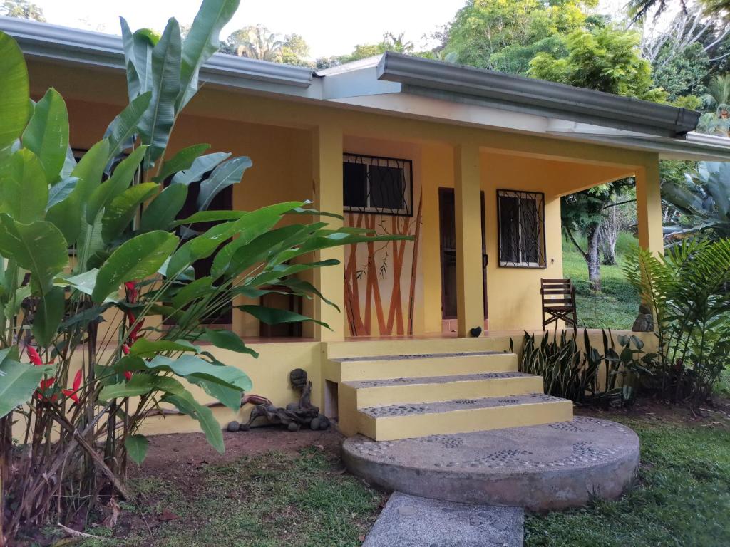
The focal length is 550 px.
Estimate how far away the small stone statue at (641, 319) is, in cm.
665.0
